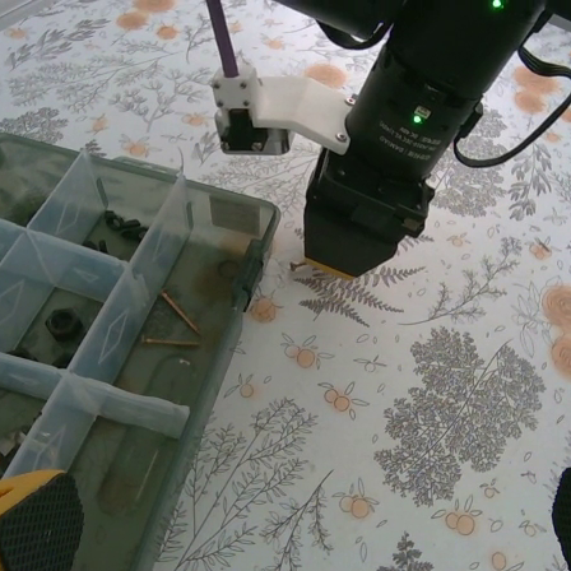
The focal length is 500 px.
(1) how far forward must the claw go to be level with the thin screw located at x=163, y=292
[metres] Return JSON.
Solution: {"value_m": 0.235}
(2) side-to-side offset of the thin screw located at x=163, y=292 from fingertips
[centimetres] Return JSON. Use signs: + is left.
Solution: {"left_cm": 10.0}
